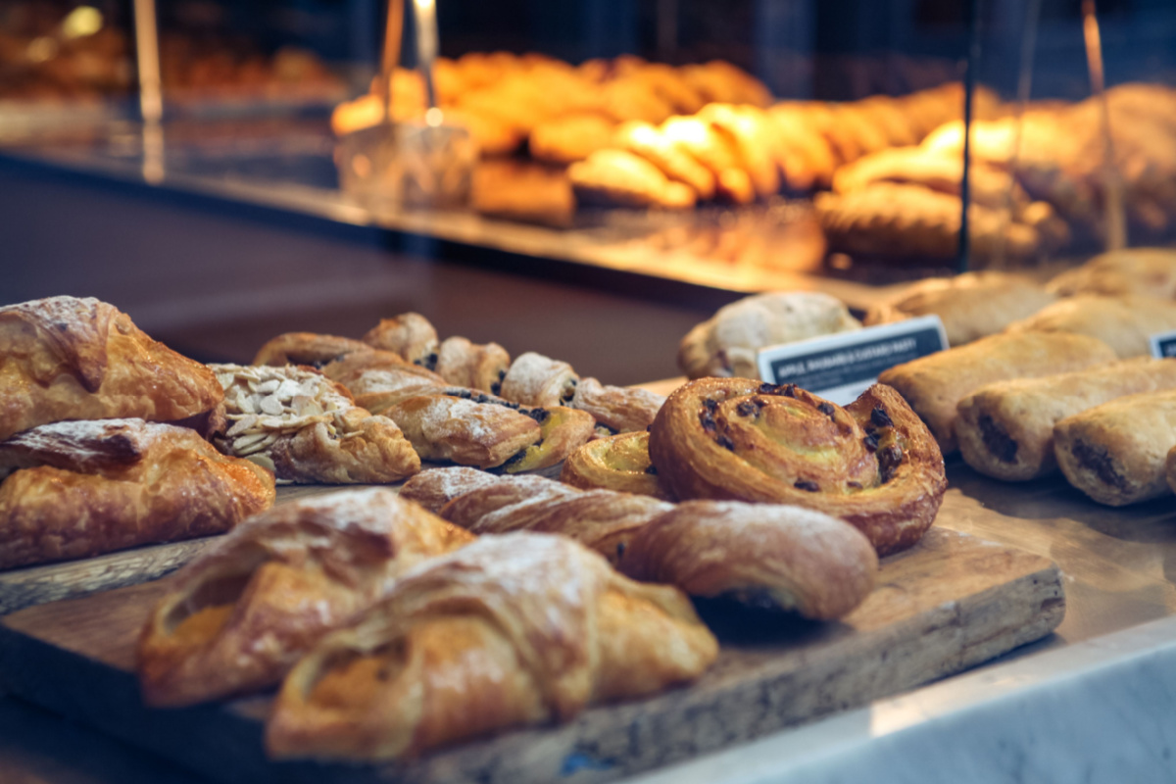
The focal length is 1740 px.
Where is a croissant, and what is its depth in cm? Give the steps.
Location: (484, 654)
Opposite edges: (272, 710), (689, 605)
Size in pixels = √((689 − 272)² + (710 − 605)²) = 430 px
Real size ≈ 12.5 cm
Distance = focal length × real size / size in pixels = 1740 × 12.5 / 430 = 50.6 cm
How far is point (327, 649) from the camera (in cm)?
51.3
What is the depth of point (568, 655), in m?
0.51
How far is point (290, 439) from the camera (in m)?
0.70
